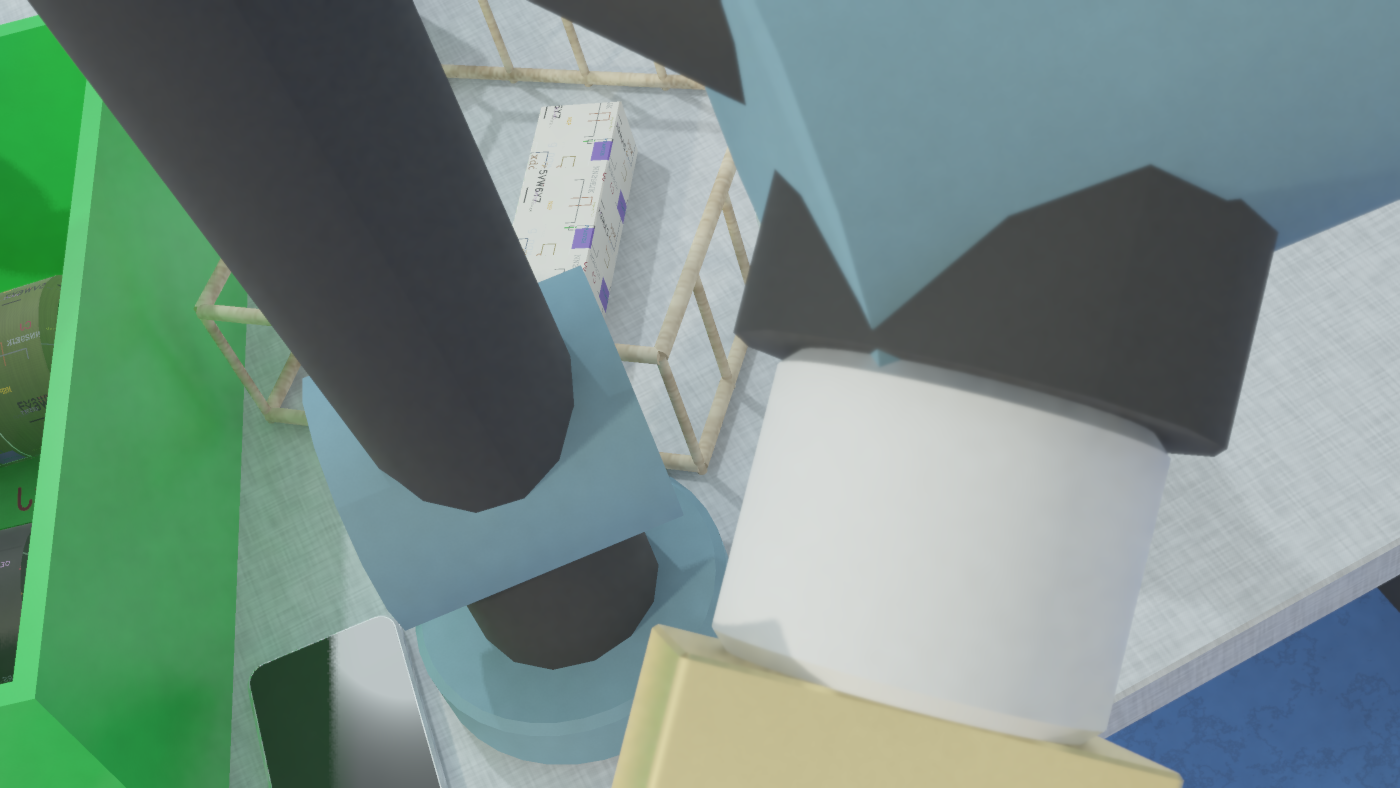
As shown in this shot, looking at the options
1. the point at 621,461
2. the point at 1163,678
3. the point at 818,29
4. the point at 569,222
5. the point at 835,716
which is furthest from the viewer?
the point at 569,222

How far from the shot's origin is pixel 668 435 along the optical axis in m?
0.907

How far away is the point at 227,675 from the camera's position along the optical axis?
2.852 feet

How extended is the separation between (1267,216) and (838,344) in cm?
7.0

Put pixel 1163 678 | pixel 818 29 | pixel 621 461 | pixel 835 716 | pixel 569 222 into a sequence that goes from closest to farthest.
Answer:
1. pixel 818 29
2. pixel 835 716
3. pixel 621 461
4. pixel 1163 678
5. pixel 569 222

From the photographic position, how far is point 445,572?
2.307 ft

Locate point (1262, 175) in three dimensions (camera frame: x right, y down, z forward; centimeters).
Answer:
(8.4, -3.3, 28.2)

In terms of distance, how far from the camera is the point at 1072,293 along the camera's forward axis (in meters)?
0.273

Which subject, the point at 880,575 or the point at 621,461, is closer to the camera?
the point at 880,575

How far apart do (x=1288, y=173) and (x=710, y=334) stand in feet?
1.985

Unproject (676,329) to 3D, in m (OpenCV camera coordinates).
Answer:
(-0.010, -0.028, 0.828)

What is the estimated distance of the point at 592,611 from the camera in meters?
0.775

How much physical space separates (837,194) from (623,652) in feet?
1.813

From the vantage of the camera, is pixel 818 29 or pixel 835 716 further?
pixel 835 716

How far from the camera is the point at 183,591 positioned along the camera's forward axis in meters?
0.840

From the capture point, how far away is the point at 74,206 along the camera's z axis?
840mm

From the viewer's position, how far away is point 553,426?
0.676 m

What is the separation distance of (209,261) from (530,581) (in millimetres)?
331

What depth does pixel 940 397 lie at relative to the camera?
0.281m

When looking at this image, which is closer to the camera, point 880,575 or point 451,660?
point 880,575

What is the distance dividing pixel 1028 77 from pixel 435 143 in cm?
27.9

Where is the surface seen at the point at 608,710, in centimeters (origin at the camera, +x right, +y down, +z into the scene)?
(-3.8, 13.2, 78.2)

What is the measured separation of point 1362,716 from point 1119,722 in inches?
36.49
